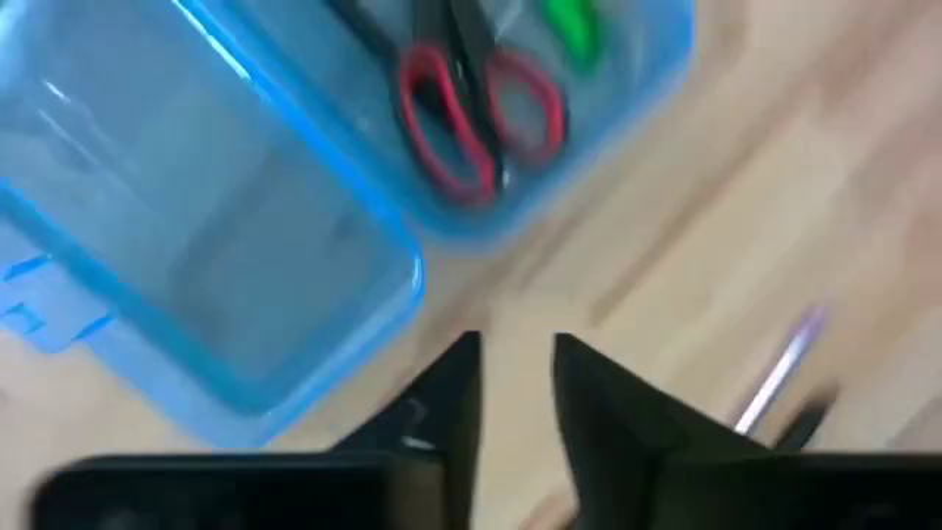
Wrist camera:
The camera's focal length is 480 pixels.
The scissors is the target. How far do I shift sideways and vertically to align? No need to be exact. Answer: Left: 0.02 metres; up: 0.07 metres.
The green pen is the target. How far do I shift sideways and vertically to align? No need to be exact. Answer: Right: 0.04 metres; up: 0.08 metres.
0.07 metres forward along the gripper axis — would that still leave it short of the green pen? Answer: Yes.
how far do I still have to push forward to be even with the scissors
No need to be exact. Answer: 0.13 metres.
